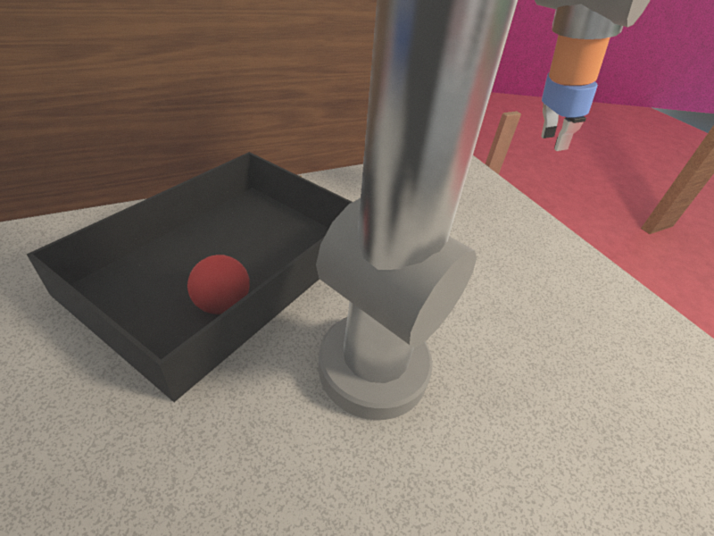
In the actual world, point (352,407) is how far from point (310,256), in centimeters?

21.8 cm.

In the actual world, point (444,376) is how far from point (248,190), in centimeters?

50.4 cm.

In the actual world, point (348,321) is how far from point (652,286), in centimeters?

221.6 cm.

